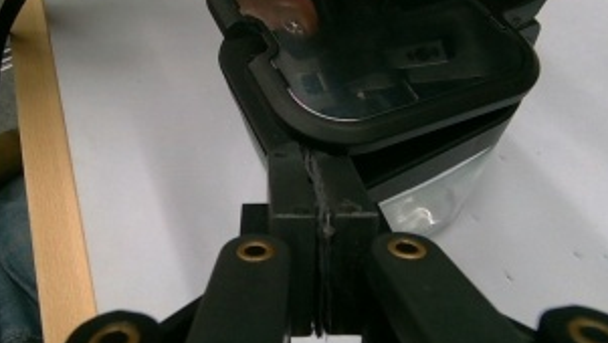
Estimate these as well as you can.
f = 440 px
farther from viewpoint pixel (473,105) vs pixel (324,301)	pixel (473,105)
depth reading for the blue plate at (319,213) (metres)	No blue plate in this image.
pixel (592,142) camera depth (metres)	0.199
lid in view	Yes.
